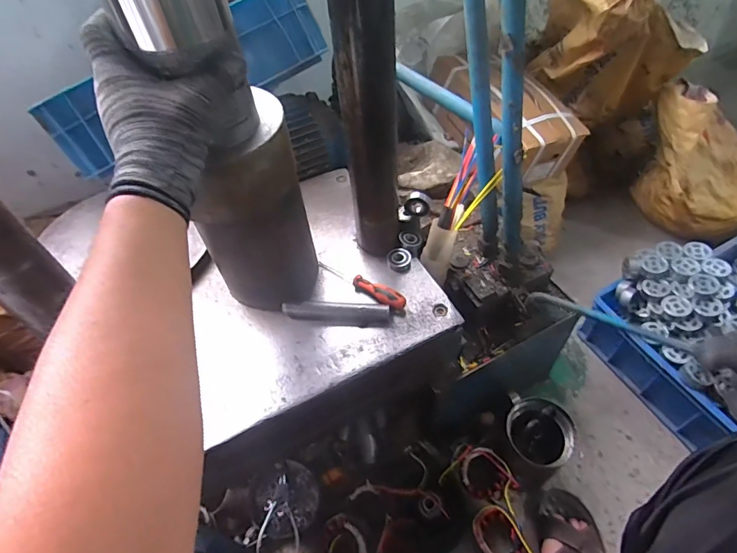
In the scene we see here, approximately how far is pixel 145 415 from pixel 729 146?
5.063 ft

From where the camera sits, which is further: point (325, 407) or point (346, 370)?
point (325, 407)

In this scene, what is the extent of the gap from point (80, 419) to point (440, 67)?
114.1cm

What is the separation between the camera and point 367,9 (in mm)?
408

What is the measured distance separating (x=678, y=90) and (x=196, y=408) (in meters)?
1.181

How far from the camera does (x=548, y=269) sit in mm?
742

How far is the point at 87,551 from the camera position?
0.182 metres

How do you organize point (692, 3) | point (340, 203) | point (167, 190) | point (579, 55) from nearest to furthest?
point (167, 190) → point (340, 203) → point (579, 55) → point (692, 3)

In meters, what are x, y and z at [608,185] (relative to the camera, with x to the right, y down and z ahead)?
(0.783, -0.297, 1.386)

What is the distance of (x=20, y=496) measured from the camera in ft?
0.622

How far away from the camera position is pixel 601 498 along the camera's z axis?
0.832 meters

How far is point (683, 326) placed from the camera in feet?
2.818

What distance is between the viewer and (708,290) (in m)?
0.853

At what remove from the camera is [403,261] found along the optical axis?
0.640m

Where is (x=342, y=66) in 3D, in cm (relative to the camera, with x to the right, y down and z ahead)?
(-2.6, -21.5, 45.0)

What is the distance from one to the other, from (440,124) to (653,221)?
68.9 cm

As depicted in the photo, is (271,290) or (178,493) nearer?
(178,493)

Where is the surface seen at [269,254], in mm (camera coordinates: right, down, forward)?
(-124, -28, 562)

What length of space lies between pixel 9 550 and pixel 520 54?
56.4 cm

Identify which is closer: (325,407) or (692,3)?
(325,407)

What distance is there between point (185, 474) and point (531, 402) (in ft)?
2.237

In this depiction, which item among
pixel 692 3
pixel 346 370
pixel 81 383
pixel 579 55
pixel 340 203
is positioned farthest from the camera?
pixel 692 3

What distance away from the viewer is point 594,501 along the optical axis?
830mm
